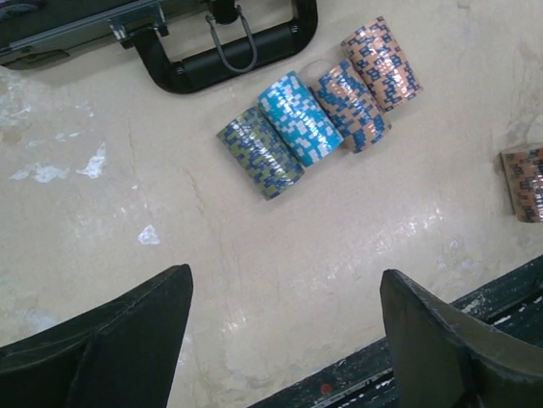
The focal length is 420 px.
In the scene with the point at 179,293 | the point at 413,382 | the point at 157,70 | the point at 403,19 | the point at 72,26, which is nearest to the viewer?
the point at 413,382

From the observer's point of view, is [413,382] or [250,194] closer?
[413,382]

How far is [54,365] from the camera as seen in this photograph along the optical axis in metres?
0.07

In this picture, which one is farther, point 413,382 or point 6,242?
point 6,242

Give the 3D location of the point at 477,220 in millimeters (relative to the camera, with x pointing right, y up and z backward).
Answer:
(200, -16, -387)

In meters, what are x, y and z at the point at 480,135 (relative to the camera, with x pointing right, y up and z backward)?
(0.198, 0.065, -0.377)

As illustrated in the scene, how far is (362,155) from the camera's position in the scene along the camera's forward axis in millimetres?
366

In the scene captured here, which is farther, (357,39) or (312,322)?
(312,322)

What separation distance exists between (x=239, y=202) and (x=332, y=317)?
5.35 inches

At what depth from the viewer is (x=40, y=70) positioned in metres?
0.33

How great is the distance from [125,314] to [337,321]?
1.016ft

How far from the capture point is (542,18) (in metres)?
0.37

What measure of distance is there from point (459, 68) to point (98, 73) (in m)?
0.31

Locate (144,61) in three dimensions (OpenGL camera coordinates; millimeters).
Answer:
(-91, 103, -308)

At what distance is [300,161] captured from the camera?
1.129 feet

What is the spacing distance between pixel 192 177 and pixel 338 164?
0.13m

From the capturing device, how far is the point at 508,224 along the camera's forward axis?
39.1 centimetres

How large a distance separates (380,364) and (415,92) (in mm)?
253

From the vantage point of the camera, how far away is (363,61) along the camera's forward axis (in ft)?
1.07

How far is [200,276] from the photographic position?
0.36m

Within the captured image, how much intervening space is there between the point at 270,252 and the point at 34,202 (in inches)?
7.57

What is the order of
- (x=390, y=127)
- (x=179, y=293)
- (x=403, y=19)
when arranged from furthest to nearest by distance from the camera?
(x=403, y=19)
(x=390, y=127)
(x=179, y=293)

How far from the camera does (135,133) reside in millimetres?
343
